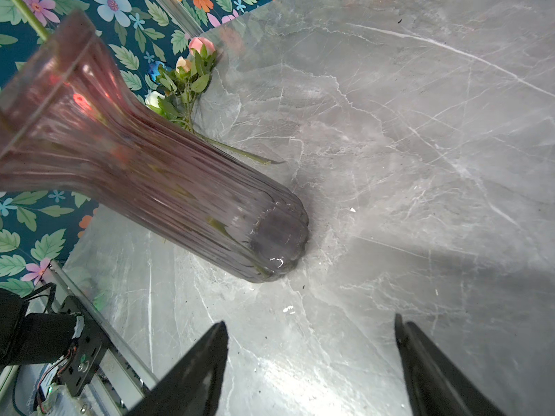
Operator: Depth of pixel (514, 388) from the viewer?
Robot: 12.6 centimetres
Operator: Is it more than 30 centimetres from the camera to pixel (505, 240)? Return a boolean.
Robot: False
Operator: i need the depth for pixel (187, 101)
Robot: 56.9 centimetres
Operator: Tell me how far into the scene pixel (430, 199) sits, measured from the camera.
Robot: 19.3 centimetres
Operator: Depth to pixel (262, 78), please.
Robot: 43.8 centimetres
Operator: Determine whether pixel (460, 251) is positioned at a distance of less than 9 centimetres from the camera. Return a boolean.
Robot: False
